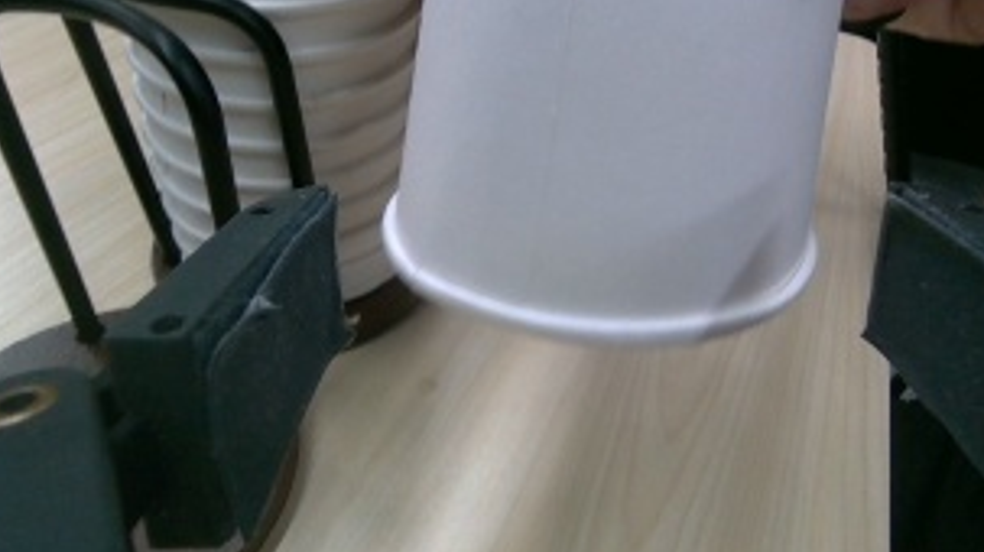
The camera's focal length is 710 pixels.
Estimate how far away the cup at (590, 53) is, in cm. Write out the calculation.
Real size ≈ 6.4 cm
Edge pixels: (421, 35), (828, 80)
Apparent size = √((828 - 421)² + (80 - 35)²) = 409 px
Depth = focal length · real size / apparent size = 710 · 6.4 / 409 = 11.1 cm
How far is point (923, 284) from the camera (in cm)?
8.2
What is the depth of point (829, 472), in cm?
23.0
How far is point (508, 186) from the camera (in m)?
0.105
